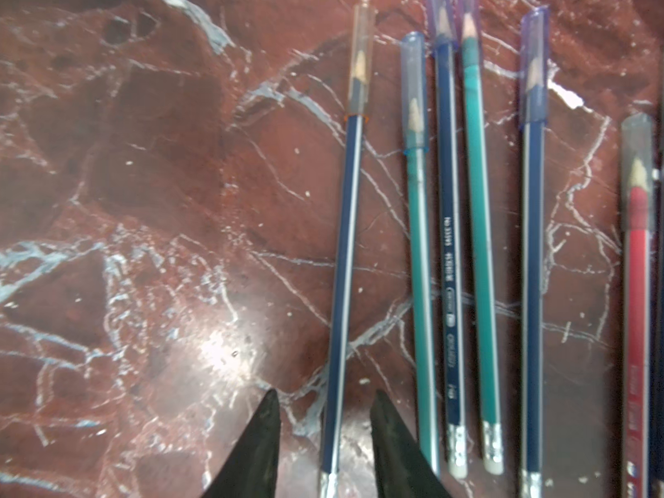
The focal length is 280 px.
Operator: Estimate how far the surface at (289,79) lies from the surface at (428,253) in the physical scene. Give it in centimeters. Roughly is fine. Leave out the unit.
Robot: 9
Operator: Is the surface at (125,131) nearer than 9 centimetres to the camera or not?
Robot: No.
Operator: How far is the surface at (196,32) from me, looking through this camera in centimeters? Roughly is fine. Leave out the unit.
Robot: 12
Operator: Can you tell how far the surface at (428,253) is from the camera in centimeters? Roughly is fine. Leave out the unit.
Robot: 12
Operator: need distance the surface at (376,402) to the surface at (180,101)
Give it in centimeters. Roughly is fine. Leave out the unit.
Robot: 14
